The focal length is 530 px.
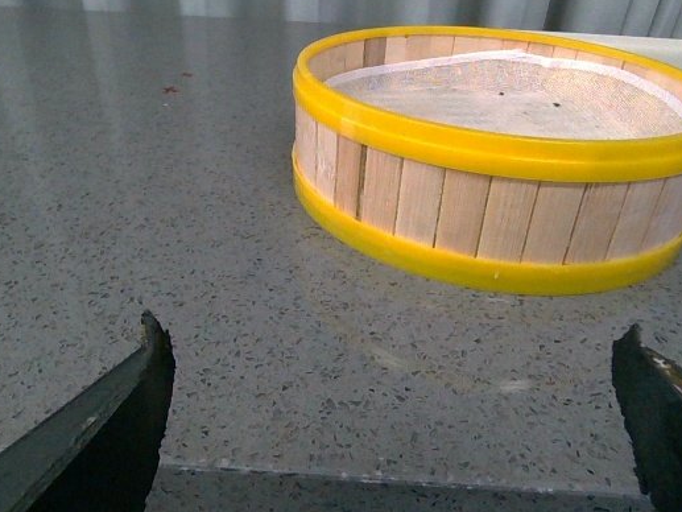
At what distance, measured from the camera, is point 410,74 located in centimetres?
37.3

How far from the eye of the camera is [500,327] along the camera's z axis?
0.206 metres

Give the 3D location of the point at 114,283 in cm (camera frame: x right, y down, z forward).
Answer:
(-9.6, 1.1, 22.1)

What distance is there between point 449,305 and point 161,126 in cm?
26.0

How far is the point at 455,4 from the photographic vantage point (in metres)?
0.723

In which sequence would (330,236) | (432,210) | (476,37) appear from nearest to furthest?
(432,210) < (330,236) < (476,37)

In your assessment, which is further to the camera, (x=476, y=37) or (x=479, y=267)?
(x=476, y=37)

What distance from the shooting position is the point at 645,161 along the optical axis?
0.644 ft

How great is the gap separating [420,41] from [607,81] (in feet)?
0.415

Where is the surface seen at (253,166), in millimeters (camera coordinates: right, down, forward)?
(-53, -55, 322)

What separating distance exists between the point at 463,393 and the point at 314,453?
55 millimetres

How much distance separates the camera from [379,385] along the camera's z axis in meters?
0.179

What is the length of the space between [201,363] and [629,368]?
13.7 cm

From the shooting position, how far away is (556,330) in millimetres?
206

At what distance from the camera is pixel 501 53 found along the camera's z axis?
0.372m

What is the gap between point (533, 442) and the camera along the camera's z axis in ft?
0.532

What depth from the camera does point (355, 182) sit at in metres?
0.232

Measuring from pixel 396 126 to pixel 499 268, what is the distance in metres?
0.072

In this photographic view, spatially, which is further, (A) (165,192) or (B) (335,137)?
(A) (165,192)

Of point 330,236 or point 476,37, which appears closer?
point 330,236

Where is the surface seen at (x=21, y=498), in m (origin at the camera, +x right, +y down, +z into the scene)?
(-0.038, 0.028, 0.062)

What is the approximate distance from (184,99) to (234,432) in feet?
1.088

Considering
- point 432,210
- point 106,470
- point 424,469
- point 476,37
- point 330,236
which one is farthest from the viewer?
point 476,37
